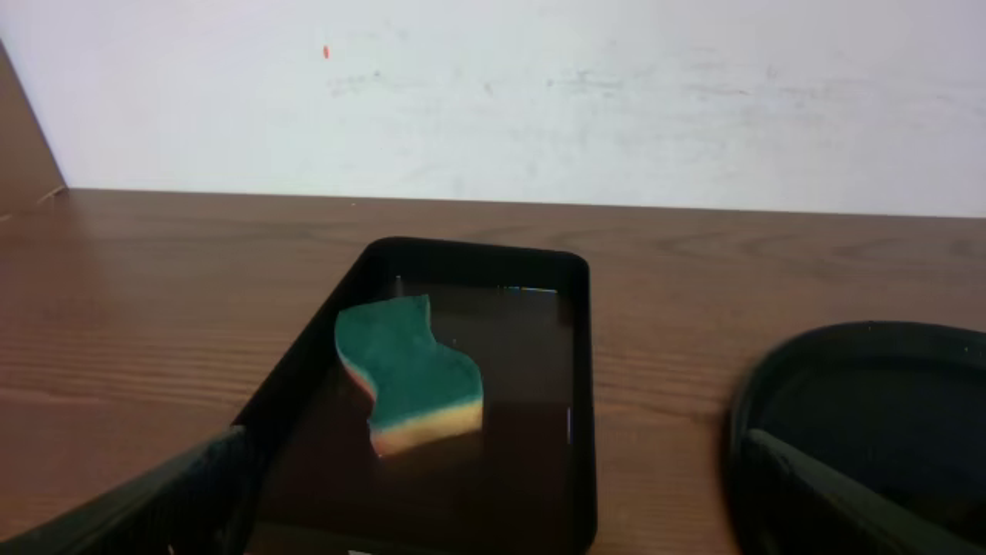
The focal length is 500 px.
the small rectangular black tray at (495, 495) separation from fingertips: 19.2cm
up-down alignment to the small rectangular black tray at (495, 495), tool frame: 15.1cm down
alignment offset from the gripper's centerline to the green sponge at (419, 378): 4.6cm to the left / 11.7cm down
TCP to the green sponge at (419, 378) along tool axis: 17.6cm
